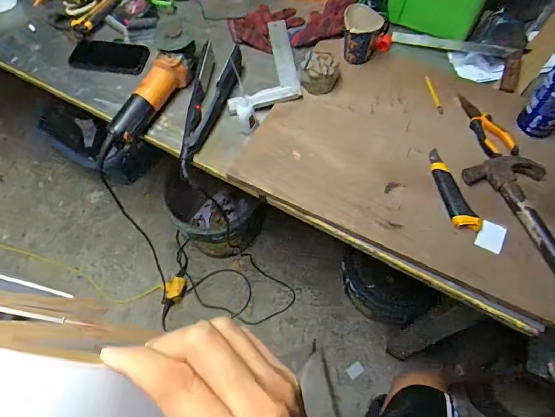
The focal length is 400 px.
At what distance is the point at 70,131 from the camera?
1.658 m

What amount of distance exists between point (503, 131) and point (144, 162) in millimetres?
1218

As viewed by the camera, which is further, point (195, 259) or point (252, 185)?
point (195, 259)

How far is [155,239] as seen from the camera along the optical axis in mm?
1482

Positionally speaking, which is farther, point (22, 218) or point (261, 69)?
point (22, 218)

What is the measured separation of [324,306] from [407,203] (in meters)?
0.779

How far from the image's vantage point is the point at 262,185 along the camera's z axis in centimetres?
72.6

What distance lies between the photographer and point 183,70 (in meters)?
0.822

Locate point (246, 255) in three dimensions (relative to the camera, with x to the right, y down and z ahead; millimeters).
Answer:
(-110, 166, 1407)

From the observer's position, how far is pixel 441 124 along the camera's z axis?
2.441 feet

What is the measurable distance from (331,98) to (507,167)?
0.338 meters

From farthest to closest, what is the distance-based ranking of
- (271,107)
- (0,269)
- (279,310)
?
(0,269) > (279,310) > (271,107)

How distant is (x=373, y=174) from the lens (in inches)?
27.53

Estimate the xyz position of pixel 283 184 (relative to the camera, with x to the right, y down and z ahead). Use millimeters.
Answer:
(12, -44, 725)

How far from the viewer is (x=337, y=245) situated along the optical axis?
1394mm

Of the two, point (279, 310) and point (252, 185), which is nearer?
point (252, 185)

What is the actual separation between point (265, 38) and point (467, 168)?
0.515 metres

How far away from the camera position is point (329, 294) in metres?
1.392

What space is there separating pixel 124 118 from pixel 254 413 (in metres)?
0.683

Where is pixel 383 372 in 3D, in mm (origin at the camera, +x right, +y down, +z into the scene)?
(325, 503, 1218)

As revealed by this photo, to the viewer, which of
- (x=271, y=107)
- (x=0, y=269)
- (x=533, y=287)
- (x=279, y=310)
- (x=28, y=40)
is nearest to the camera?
(x=533, y=287)

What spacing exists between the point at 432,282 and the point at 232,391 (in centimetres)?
53.2

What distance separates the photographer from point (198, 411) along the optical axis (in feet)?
0.597
